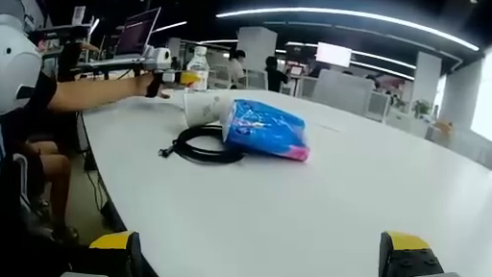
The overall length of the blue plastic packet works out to 5.0 inches.
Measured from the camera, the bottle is 19.4 inches away.
